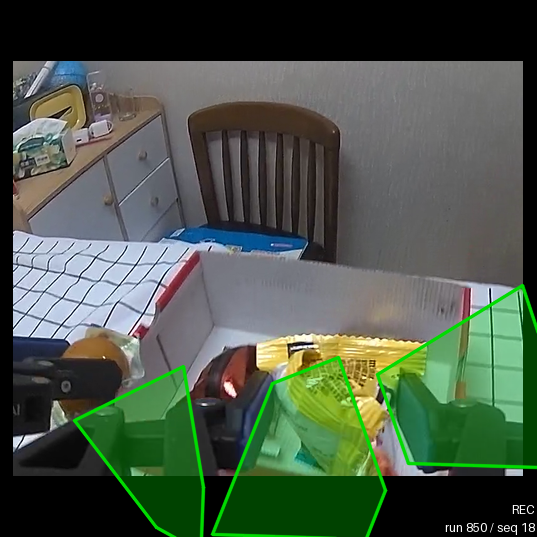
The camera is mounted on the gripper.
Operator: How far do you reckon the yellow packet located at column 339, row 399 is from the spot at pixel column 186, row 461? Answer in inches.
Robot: 2.6 inches.
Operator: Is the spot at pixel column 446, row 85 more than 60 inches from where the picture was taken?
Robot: No.
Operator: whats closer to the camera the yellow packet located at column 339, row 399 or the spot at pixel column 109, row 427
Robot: The spot at pixel column 109, row 427.
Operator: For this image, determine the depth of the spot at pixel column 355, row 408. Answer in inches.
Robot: 5.0 inches.
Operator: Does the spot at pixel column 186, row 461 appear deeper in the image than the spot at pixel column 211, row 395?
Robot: No.
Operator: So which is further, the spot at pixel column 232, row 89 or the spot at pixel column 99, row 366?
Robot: The spot at pixel column 232, row 89.
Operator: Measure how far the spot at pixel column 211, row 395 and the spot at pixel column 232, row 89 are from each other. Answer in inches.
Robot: 38.6 inches.
